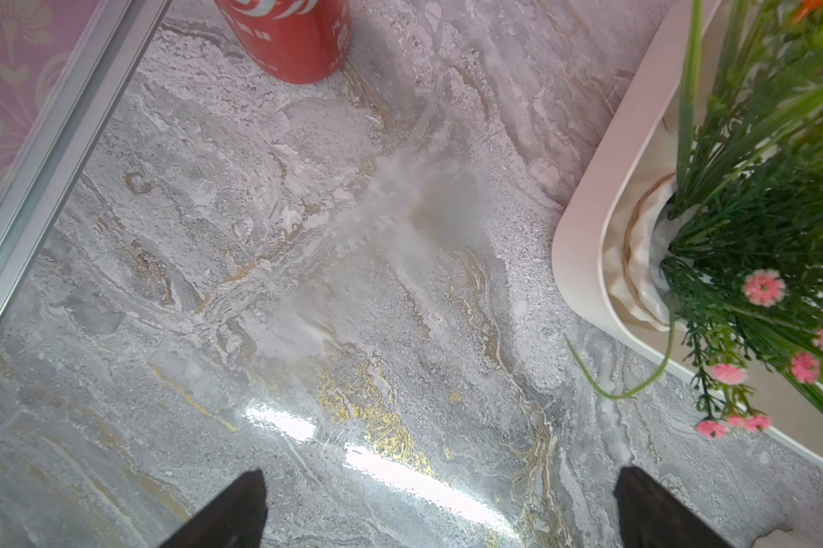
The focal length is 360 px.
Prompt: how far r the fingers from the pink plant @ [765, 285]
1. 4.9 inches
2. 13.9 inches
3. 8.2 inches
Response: 1

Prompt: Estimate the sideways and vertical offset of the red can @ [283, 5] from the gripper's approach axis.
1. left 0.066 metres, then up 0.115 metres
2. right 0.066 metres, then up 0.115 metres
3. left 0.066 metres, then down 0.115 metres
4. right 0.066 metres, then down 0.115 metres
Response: 1

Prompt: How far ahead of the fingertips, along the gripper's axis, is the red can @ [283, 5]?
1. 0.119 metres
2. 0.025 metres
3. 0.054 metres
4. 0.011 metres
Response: 1

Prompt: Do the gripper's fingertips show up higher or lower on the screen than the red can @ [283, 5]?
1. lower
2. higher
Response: 1

